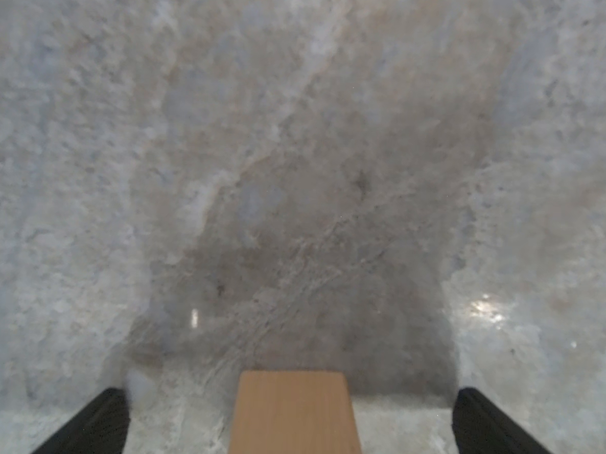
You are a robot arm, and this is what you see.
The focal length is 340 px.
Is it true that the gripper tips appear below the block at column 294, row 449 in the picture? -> no
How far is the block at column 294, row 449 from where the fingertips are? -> roughly 0.021 metres
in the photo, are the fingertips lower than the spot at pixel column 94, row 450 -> no
